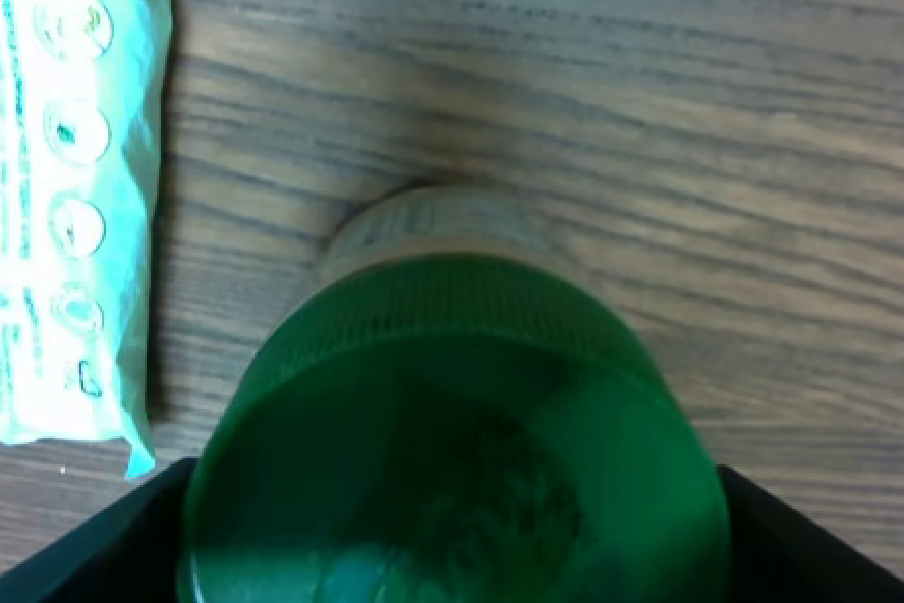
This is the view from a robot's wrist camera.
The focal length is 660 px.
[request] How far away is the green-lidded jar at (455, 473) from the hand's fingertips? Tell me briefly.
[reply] Measured from the fingertips, the green-lidded jar at (455, 473) is 0.027 metres away.
